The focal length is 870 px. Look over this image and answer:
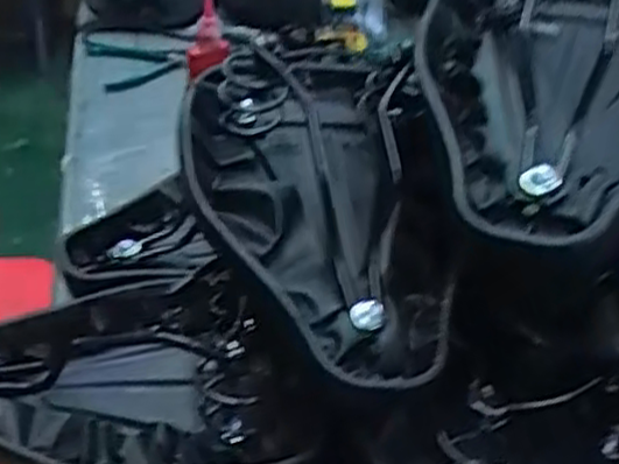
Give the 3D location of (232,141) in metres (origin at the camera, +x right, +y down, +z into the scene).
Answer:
(-0.050, -0.059, 0.561)

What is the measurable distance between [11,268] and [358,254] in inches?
28.73

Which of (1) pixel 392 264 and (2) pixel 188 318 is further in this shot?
(2) pixel 188 318

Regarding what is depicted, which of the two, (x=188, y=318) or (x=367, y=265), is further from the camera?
(x=188, y=318)

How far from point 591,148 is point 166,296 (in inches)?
11.32

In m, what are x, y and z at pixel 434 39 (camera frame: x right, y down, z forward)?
(0.076, -0.117, 0.525)

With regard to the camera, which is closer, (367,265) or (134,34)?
(367,265)

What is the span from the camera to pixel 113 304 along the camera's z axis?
573 mm

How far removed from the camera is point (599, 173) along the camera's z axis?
0.456 meters

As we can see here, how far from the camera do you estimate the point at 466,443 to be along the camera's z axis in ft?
1.579

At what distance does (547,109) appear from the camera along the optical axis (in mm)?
503

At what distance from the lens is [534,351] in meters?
0.498

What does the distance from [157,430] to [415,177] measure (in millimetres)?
208

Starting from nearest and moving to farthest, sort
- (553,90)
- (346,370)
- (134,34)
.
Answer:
1. (346,370)
2. (553,90)
3. (134,34)

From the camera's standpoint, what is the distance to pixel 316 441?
486 millimetres

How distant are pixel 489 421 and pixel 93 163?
0.572 meters

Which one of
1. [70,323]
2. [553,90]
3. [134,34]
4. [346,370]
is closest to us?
[346,370]

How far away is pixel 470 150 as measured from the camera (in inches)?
18.21

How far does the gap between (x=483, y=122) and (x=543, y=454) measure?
0.634ft

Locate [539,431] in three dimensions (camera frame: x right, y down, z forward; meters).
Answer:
(0.136, 0.118, 0.509)

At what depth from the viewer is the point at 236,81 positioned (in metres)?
0.539

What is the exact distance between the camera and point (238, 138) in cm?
55.9

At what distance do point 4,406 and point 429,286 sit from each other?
0.882 feet
